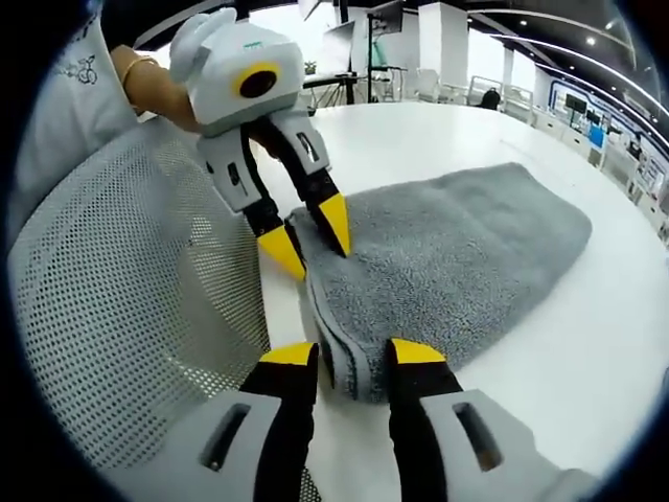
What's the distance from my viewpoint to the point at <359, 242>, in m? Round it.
around 0.18 m

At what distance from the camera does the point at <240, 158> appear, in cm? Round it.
around 13 cm

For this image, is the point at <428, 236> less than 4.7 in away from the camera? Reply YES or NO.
NO

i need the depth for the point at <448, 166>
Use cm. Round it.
around 29 cm

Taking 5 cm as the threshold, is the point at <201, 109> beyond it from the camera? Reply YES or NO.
YES

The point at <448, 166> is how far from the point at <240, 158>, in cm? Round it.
around 29 cm

